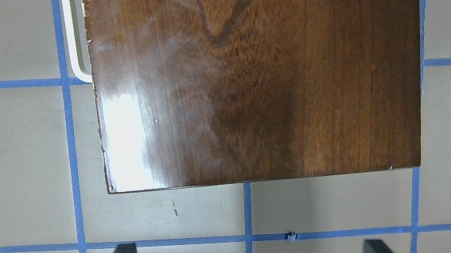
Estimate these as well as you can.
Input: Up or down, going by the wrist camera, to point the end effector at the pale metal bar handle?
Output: up
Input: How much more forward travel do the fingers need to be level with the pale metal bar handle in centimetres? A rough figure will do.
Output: 18
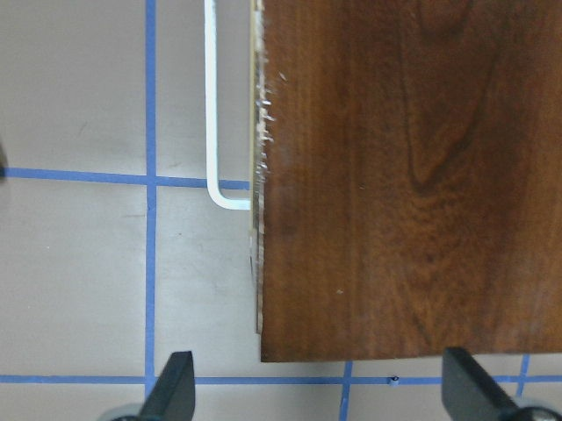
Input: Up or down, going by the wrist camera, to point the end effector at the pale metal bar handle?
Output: up
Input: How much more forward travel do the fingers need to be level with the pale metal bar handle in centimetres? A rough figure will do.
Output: 28
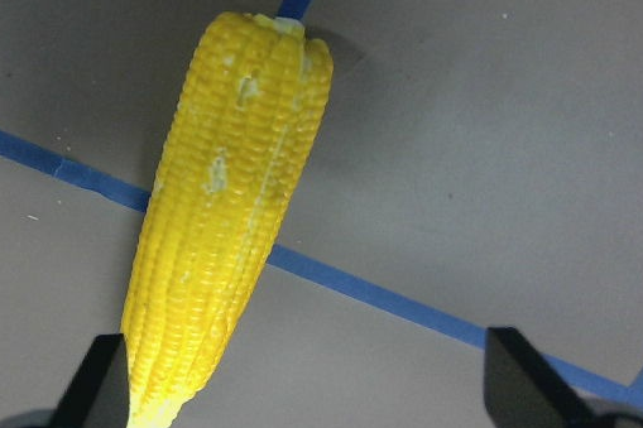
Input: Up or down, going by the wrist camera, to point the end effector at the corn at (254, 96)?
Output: up
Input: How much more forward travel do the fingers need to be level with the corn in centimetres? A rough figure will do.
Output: 4
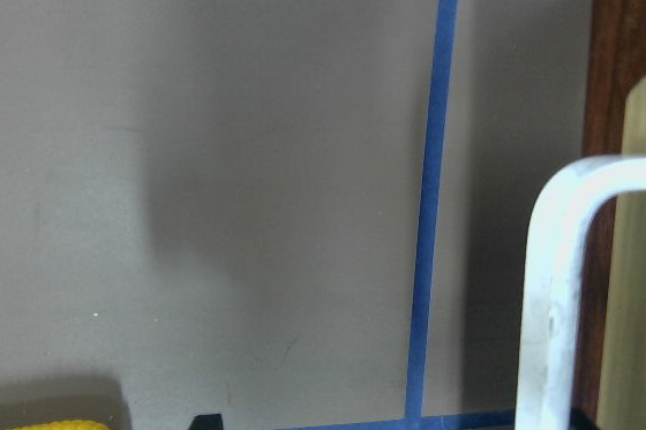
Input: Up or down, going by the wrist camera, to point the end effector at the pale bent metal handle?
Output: up
